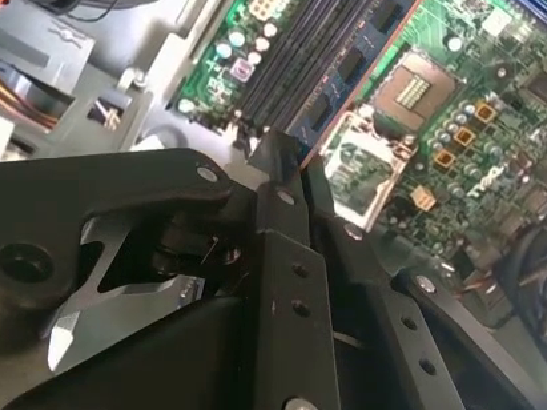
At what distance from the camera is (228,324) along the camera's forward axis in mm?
84

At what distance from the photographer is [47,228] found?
76mm

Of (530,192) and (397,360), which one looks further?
(530,192)

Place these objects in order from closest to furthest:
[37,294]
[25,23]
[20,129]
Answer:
1. [37,294]
2. [20,129]
3. [25,23]

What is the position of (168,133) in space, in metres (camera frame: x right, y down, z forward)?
(-0.068, -0.046, 0.336)

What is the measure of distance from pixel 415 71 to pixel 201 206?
23.9 cm

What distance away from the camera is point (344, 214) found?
335 mm

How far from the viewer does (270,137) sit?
14.9cm

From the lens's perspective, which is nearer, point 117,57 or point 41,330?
point 41,330

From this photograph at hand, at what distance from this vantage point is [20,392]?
6.4 centimetres

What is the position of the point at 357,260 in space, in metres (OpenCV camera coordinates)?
(0.018, 0.011, 0.111)

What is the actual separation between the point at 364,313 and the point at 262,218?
2.7 cm

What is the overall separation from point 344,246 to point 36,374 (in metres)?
0.066

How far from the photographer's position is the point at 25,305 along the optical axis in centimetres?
6.5

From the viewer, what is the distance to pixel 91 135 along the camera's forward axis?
25.0 cm

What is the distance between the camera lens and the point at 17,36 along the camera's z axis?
0.807ft

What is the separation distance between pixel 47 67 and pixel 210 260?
19.2 cm

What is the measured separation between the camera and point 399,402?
7.5 centimetres

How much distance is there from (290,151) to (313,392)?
86mm

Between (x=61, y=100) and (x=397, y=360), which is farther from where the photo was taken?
(x=61, y=100)

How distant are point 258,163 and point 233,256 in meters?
0.040

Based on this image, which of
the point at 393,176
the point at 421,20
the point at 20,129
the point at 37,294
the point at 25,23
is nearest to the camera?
the point at 37,294

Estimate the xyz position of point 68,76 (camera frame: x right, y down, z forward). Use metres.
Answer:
(-0.102, -0.064, 0.258)
